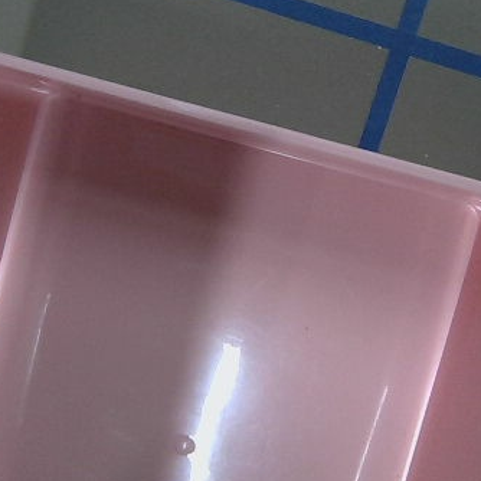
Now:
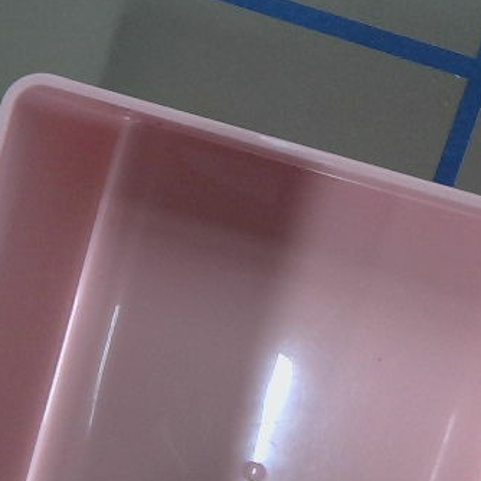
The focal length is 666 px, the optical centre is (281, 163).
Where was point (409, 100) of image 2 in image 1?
[333, 71]
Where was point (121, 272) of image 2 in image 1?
[45, 251]
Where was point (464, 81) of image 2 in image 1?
[386, 51]
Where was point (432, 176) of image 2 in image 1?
[356, 143]
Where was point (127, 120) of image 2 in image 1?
[46, 93]
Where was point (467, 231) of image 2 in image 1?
[391, 199]
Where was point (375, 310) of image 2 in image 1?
[303, 280]
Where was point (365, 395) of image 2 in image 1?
[294, 364]
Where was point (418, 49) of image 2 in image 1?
[341, 20]
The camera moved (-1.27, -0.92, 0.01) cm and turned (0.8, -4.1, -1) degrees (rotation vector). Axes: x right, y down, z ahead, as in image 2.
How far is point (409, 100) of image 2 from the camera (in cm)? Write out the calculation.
In image 1: (333, 71)
Lens distortion: small
Without the rotation = (333, 71) rotated by (-0.8, 4.1, 1) degrees = (383, 81)
Disparity in x = 383 - 409 = -26 px
Pixels from centre = 383 - 281 = 102 px
Depth = (focal length × move right - pixels from centre × move ahead) / disparity = (666 × (-1.27) - 102 × 0.01) / (-26) = (-845.82 - 1.02) / (-26) = -846.84 / (-26) = 32.6 cm
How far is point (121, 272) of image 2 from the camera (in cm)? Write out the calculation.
In image 1: (45, 251)
Lens distortion: small
Without the rotation = (45, 251) rotated by (-0.8, 4.1, 1) degrees = (95, 255)
Disparity in x = 95 - 121 = -26 px
Pixels from centre = 95 - 281 = -186 px
Depth = (focal length × move right - pixels from centre × move ahead) / disparity = (666 × (-1.27) - (-186) × 0.01) / (-26) = (-845.82 - (-1.86)) / (-26) = -843.96 / (-26) = 32.5 cm
